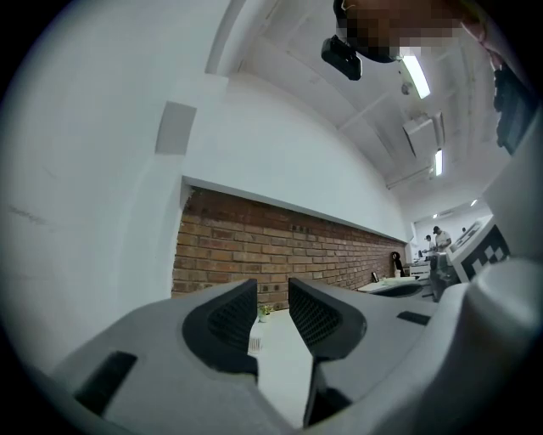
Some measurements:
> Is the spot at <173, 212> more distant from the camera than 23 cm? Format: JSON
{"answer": true}
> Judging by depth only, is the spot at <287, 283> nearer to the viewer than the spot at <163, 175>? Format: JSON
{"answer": false}
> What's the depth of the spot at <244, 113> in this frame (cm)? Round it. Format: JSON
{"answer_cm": 83}
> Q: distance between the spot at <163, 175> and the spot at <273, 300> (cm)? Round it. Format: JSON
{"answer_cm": 87}
